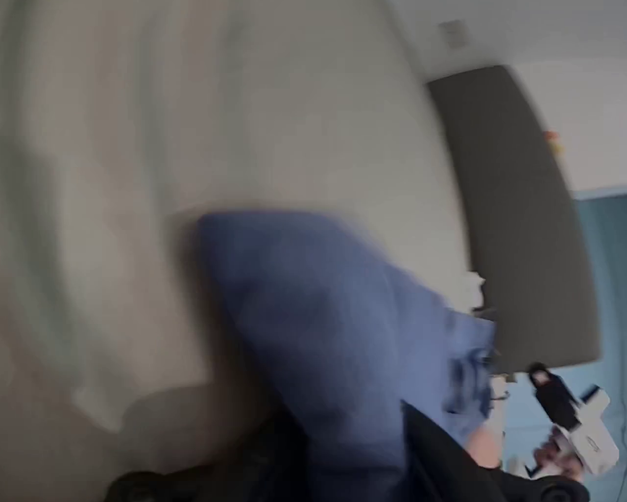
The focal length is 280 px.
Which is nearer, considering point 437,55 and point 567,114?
point 567,114

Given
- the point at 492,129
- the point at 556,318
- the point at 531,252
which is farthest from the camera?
the point at 492,129

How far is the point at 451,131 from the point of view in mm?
1128

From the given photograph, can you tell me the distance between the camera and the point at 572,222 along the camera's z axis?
733 millimetres

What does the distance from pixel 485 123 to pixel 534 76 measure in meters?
0.513

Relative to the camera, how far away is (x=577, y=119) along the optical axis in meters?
0.811

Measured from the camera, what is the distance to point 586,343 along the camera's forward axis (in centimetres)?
61.1

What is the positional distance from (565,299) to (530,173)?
1.725ft

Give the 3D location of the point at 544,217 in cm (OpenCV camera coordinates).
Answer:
(86.7, -13.8, 80.7)

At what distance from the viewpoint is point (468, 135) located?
1.072 meters

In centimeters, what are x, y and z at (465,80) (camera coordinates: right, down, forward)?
(75.9, -91.5, 114.2)

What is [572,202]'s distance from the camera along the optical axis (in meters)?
0.746

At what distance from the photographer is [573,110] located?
2.715ft

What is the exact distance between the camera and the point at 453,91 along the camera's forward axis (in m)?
1.169

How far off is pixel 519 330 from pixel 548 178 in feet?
2.051

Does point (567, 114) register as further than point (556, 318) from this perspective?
Yes

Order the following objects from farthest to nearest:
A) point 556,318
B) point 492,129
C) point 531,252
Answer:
point 492,129, point 531,252, point 556,318

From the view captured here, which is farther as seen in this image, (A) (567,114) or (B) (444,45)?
(B) (444,45)

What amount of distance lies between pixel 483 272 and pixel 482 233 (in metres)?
0.156

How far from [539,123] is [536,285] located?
739 mm

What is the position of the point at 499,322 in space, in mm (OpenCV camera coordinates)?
(666, 257, 830)

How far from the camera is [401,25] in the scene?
995mm

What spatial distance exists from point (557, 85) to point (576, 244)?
2.994 ft
